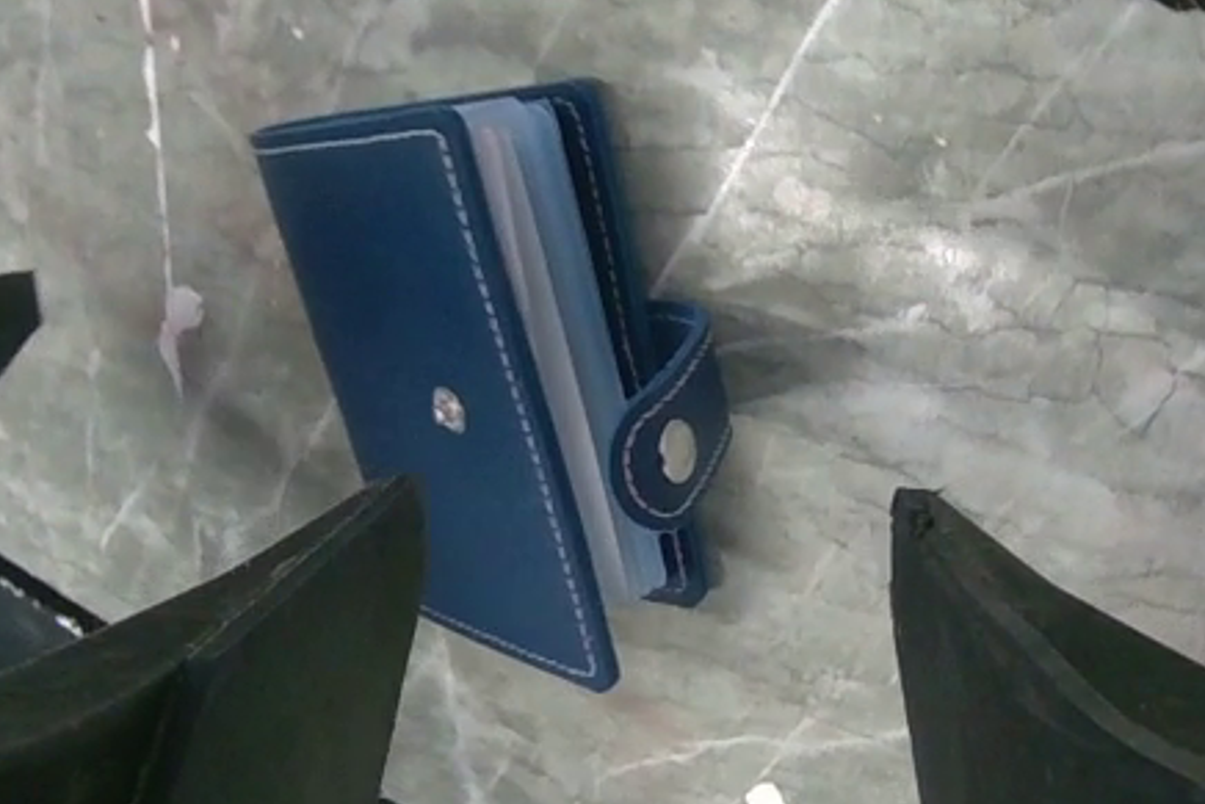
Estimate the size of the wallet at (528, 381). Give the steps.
Real size ≈ 8.8 cm
Edges: (436, 103), (604, 607)
Size in pixels = √((604 − 436)² + (607 − 103)²) = 531 px
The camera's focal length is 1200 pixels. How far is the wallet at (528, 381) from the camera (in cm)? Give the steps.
Distance from the camera = focal length × real size ÷ size in pixels = 1200 × 8.8 ÷ 531 = 19.9 cm
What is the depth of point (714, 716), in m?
0.253
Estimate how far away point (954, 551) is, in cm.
11.6
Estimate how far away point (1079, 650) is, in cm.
9.1
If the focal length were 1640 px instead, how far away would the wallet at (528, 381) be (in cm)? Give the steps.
Distance from the camera = focal length × real size ÷ size in pixels = 1640 × 8.8 ÷ 531 = 27.2 cm
